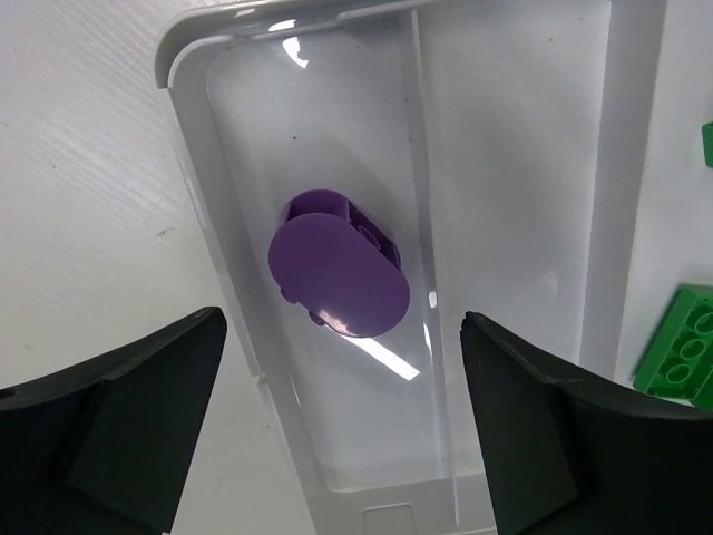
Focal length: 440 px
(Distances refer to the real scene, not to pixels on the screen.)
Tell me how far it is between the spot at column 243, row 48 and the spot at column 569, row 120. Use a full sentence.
The vector from the spot at column 243, row 48 to the spot at column 569, row 120 has a length of 13.4 centimetres.
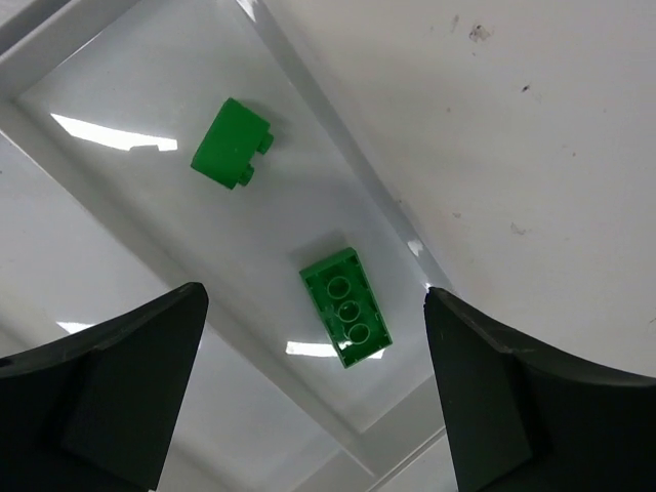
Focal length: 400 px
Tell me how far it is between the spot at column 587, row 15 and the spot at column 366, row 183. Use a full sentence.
The vector from the spot at column 587, row 15 to the spot at column 366, row 183 has a length of 15.9 centimetres.
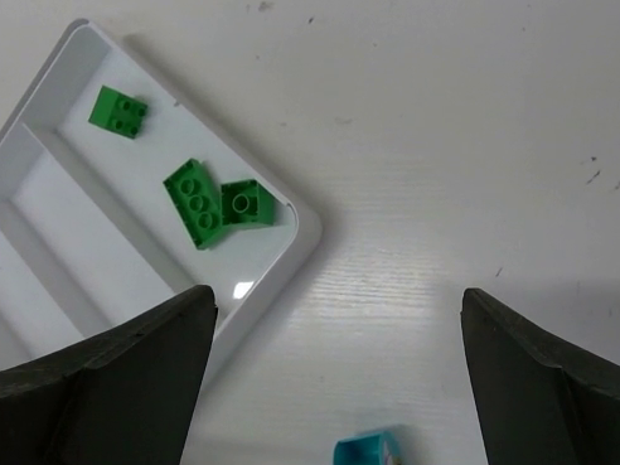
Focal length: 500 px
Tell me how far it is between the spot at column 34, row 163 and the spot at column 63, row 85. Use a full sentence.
The vector from the spot at column 34, row 163 to the spot at column 63, row 85 has a length of 7.9 centimetres.
